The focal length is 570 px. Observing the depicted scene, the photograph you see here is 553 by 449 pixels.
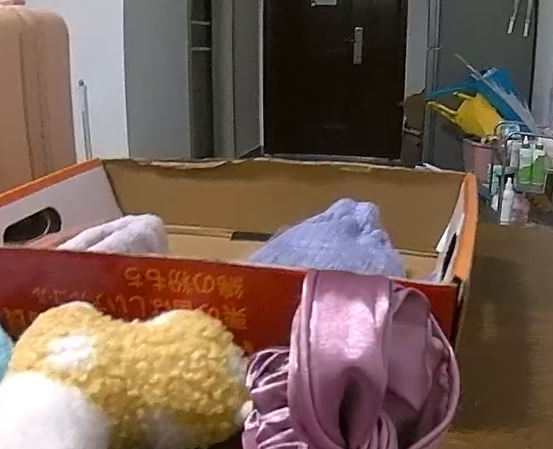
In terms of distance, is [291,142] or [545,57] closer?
[545,57]

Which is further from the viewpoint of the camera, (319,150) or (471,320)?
(319,150)

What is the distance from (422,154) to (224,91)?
5.594 feet

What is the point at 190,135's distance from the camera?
3.66 meters

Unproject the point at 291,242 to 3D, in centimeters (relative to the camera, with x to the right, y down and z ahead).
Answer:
(0.9, 1.0, 32.3)

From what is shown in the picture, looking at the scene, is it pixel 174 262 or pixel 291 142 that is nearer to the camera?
pixel 174 262

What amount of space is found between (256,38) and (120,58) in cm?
219.5

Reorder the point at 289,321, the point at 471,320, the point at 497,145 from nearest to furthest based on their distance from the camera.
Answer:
the point at 289,321, the point at 471,320, the point at 497,145

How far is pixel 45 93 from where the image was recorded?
0.56 metres

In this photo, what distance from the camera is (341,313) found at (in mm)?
125

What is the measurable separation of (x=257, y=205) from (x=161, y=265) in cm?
23.4

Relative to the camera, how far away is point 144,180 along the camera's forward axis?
50.7 cm

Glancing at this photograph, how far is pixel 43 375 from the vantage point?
0.630ft

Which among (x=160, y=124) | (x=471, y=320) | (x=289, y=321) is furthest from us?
(x=160, y=124)

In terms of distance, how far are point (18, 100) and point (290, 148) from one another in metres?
4.55

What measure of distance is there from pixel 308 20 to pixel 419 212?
14.933ft

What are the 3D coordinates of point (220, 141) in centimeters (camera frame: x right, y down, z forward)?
(-42.4, -63.5, 423.8)

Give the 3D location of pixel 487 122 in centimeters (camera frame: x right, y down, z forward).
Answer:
(93.6, -49.5, 243.3)

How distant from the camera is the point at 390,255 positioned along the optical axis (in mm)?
339

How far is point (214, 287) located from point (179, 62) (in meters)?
3.34

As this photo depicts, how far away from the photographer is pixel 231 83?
4170 millimetres

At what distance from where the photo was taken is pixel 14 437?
16.2 cm

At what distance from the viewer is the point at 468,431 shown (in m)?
0.23
